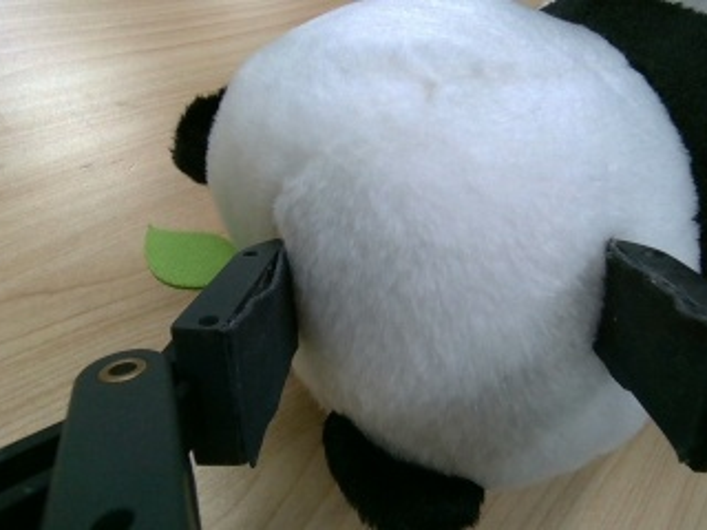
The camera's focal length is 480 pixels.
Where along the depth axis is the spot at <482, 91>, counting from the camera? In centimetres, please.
approx. 10.4 centimetres

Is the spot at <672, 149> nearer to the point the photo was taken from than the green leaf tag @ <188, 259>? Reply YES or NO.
YES

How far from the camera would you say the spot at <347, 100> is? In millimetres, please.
approx. 106 millimetres

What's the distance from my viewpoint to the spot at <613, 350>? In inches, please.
approx. 3.3 inches

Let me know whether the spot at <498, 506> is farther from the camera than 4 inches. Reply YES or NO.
YES

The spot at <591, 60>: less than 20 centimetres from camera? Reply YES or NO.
YES

